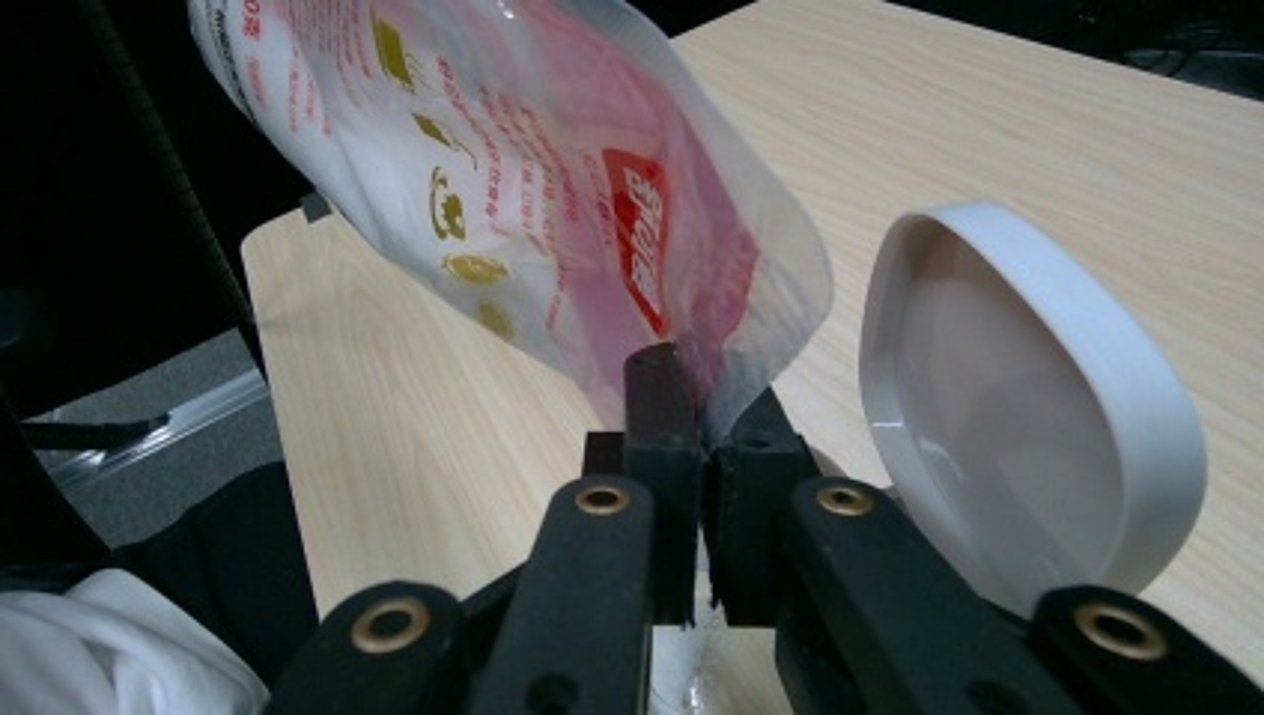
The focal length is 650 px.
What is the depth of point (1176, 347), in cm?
29.0
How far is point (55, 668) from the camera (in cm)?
29.4
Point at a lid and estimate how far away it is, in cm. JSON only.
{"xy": [1029, 409], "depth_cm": 10.7}
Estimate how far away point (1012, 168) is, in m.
0.393
